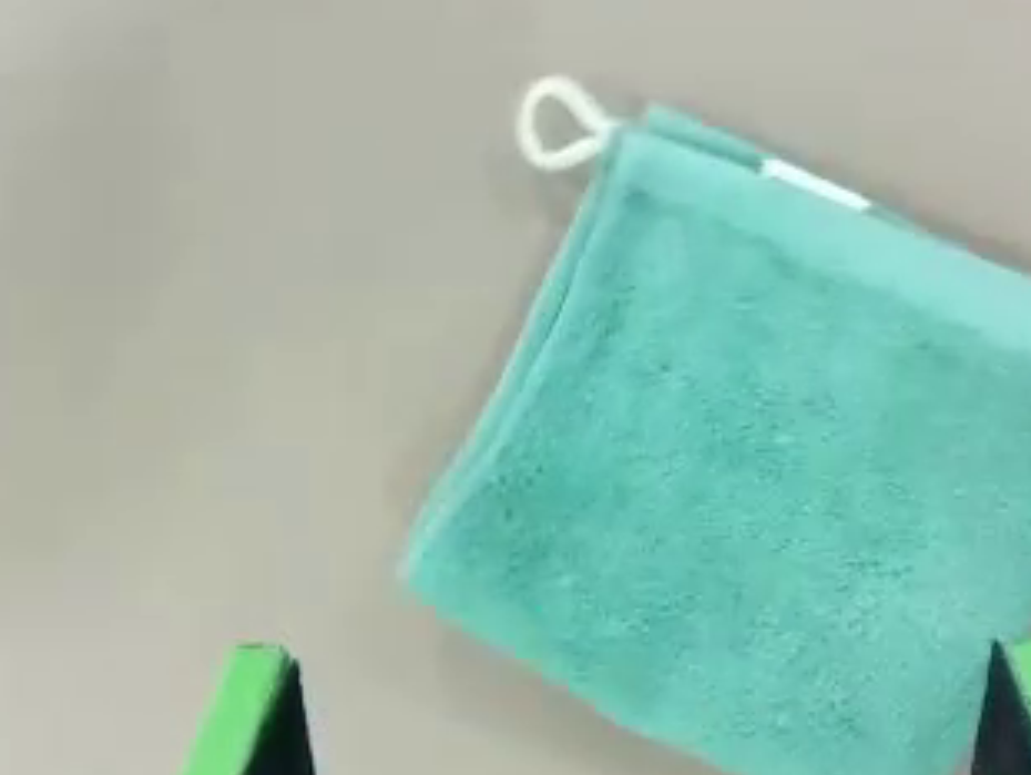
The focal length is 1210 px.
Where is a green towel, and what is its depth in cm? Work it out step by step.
Position in the image: (783, 457)
Opposite edges: (647, 734), (905, 223)
Size in the image = sqrt((905 - 647)^2 + (734 - 223)^2) = 572 px
Actual size: about 16.7 cm
Depth = focal length * actual size / size in the image = 1210 * 16.7 / 572 = 35.3 cm
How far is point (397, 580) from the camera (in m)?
0.38
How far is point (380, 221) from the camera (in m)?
0.40
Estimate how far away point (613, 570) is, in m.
0.35
